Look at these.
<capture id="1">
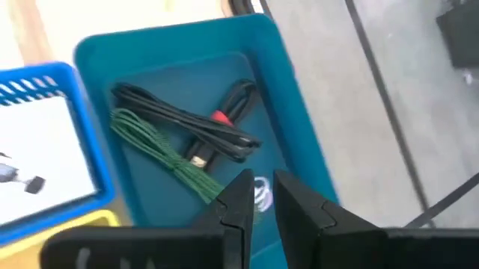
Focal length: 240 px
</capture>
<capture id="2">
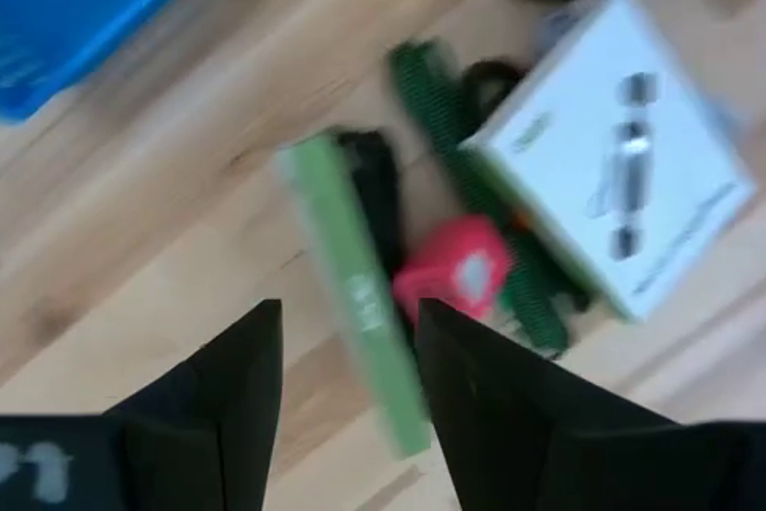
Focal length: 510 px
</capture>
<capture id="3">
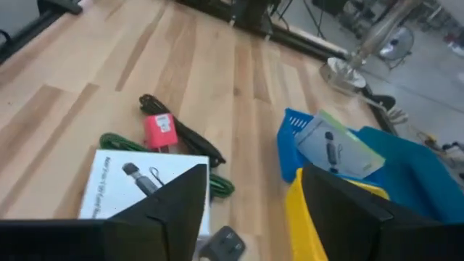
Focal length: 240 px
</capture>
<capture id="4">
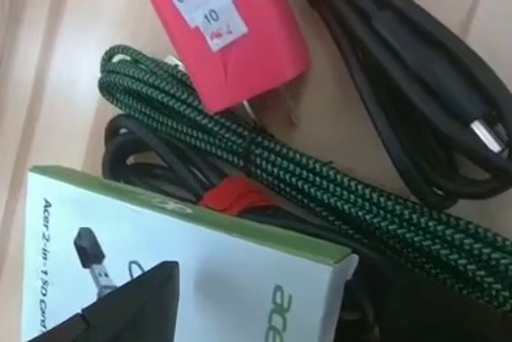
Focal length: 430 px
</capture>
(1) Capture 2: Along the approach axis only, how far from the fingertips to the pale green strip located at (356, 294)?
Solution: Roughly 5.4 centimeters
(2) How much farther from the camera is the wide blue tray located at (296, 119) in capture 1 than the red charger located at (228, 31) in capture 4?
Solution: 15.5 centimeters
